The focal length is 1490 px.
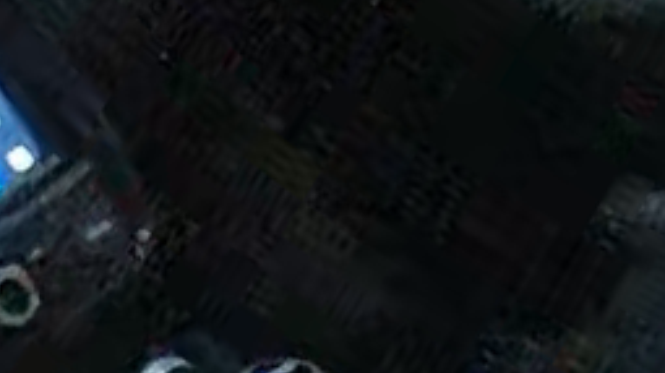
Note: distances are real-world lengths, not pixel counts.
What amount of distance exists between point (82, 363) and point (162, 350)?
4.1 cm

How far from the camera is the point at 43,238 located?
28.78 inches

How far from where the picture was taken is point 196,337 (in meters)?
0.742

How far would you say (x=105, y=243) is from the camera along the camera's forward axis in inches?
29.05

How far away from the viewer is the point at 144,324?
737 mm

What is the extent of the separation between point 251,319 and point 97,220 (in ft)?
0.298

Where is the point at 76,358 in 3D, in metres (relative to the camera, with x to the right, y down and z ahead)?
(-0.125, 0.084, 0.723)

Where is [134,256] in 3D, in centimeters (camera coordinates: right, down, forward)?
(-9.9, 3.5, 73.9)

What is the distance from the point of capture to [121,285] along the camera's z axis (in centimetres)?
73.8

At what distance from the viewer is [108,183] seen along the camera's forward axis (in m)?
0.730

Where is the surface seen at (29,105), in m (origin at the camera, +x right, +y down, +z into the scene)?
(-0.149, -0.040, 0.724)

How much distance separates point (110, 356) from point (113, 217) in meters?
0.068

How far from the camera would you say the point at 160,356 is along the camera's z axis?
73.6cm

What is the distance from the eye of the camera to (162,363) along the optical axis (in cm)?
73.5

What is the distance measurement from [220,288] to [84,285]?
6.7 cm

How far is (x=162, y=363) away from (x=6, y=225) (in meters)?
0.103

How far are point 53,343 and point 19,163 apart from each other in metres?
0.091

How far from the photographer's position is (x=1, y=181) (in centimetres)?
72.6
